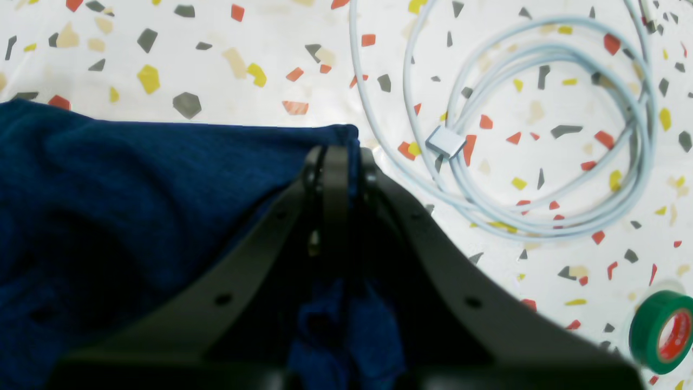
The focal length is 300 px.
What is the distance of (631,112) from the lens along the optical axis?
0.18 m

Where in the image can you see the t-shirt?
(135, 189)

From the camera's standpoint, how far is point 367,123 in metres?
0.17

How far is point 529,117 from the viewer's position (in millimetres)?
174

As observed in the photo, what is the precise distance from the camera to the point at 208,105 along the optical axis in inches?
6.31

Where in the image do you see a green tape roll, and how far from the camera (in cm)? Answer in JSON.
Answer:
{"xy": [660, 330], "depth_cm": 17.7}

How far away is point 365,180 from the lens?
0.10m

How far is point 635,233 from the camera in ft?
0.60

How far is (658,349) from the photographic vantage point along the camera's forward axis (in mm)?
179

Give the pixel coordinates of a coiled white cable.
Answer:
(542, 162)

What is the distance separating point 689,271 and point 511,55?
0.589 feet

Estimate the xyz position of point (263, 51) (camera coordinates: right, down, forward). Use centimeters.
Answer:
(-4.6, -7.8, 16.1)

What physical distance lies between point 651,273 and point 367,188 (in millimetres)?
211

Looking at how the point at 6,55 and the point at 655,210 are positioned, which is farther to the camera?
the point at 655,210

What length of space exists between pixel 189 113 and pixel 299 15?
0.262ft

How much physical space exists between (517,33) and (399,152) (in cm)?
9.8

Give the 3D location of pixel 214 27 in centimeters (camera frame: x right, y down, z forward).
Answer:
(-7.2, -9.0, 15.9)

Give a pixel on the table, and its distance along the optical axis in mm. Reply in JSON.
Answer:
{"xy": [270, 54], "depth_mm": 162}

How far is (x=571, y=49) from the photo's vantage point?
174mm
